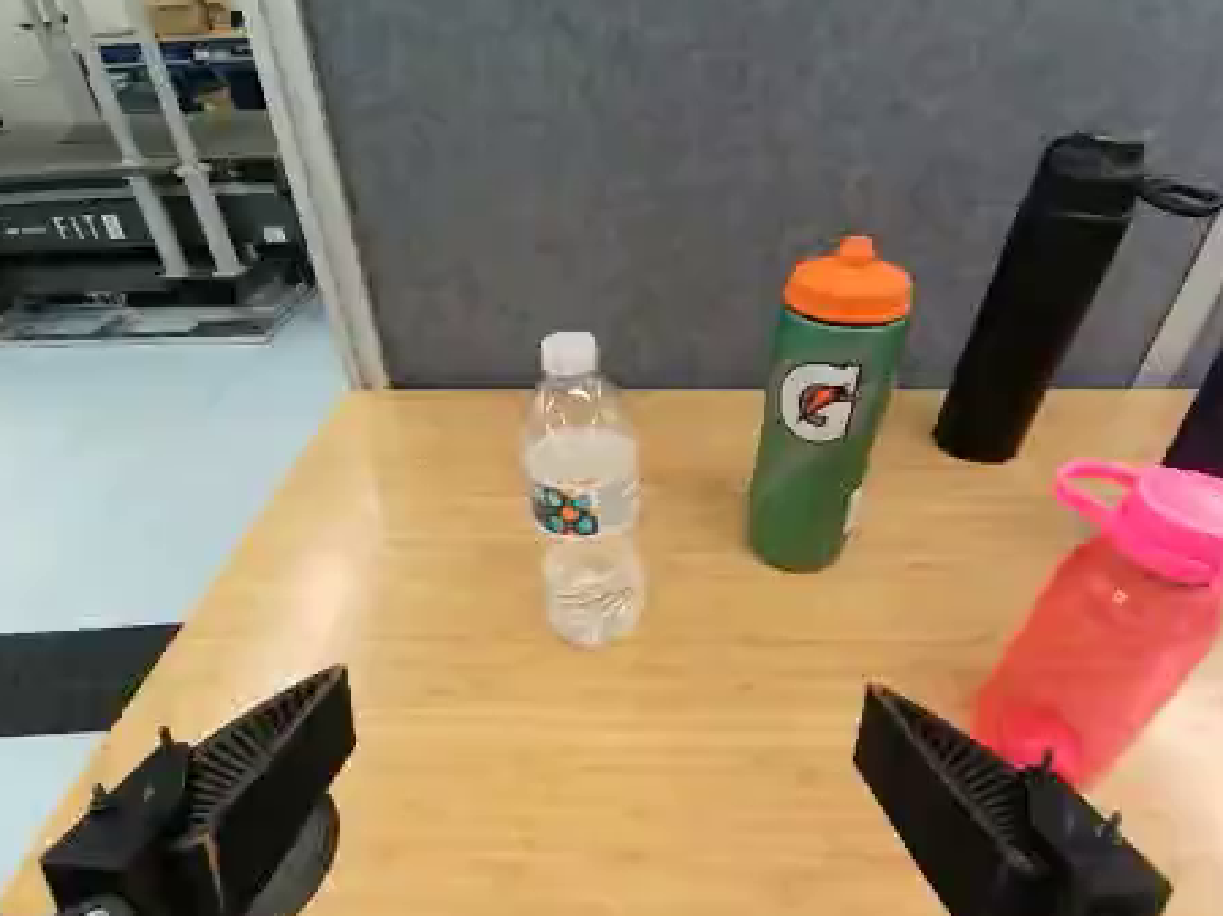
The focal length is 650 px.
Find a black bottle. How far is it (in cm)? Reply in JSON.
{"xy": [1088, 180], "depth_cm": 43.3}
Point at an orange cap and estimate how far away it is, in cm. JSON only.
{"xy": [846, 289], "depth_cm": 34.9}
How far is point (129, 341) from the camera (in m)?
2.448
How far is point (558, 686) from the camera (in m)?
0.392
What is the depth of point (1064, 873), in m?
0.109
